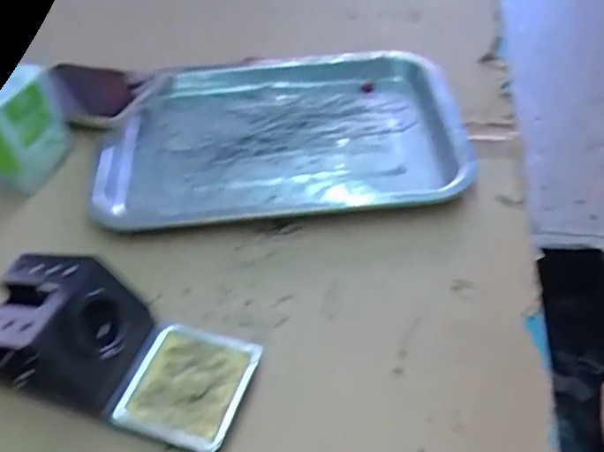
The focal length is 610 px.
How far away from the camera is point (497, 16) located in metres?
0.628

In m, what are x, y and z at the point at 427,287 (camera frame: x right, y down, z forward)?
(0.089, 0.044, 0.433)

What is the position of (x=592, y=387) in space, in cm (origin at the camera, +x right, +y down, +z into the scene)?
(49.1, 27.4, 103.3)

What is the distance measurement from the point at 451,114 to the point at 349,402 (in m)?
0.261

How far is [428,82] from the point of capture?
1.819 ft

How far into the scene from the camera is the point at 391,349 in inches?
15.53

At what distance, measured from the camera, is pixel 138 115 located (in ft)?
1.865

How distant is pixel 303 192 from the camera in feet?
1.640

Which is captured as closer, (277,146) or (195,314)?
(195,314)

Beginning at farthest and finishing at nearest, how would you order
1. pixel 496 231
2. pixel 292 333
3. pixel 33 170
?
pixel 33 170
pixel 496 231
pixel 292 333

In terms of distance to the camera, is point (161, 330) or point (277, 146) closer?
point (161, 330)

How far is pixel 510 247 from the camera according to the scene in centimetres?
44.4

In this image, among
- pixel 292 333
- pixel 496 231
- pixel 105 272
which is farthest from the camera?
pixel 496 231

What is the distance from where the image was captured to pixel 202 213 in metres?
0.470

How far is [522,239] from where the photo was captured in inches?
17.82

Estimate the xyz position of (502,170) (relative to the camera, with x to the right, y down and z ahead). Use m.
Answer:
(0.159, -0.044, 0.484)

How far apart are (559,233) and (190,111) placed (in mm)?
1062

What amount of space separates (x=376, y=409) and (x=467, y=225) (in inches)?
6.42

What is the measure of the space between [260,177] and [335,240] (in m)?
0.095

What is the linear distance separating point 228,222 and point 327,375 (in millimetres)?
140

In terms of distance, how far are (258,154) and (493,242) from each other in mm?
205

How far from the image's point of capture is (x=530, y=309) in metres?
0.404

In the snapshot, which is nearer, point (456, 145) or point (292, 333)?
point (292, 333)
